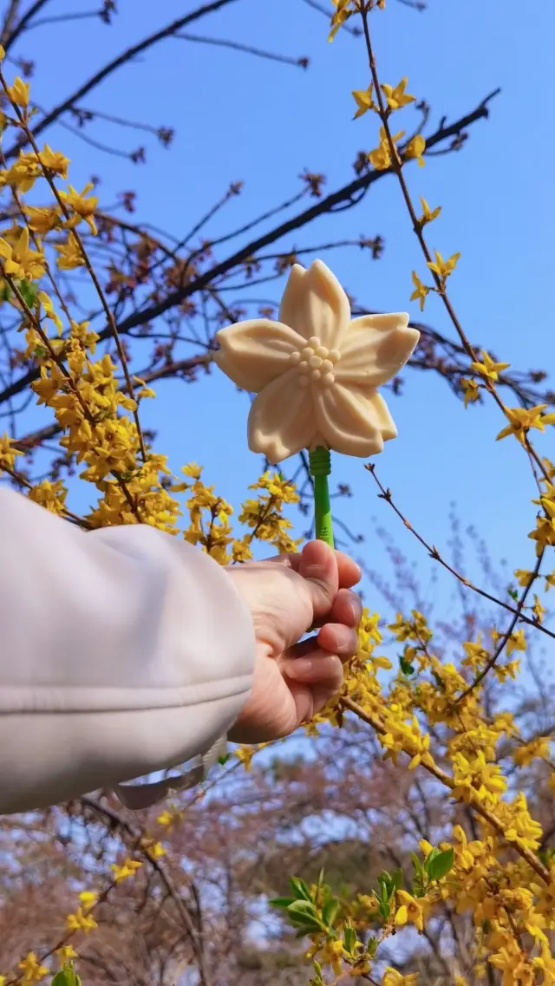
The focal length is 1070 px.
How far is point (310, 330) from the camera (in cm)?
48.7
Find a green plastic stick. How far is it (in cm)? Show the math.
Location: (322, 493)
Endpoints: (318, 445), (330, 547)
Apparent span = sqrt((330 - 318)^2 + (547 - 445)^2) = 103 px
Physical span ≈ 4.7 cm
Distance = focal length * physical span / apparent span = 1070 * 4.7 / 103 = 48.8 cm
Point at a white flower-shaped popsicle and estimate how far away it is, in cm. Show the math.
Location: (316, 368)
Endpoints: (314, 263), (319, 444)
Apparent span = sqrt((319 - 314)^2 + (444 - 263)^2) = 181 px
Physical span ≈ 8.2 cm
Distance = focal length * physical span / apparent span = 1070 * 8.2 / 181 = 48.5 cm
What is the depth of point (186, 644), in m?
0.345
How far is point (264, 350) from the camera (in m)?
0.486
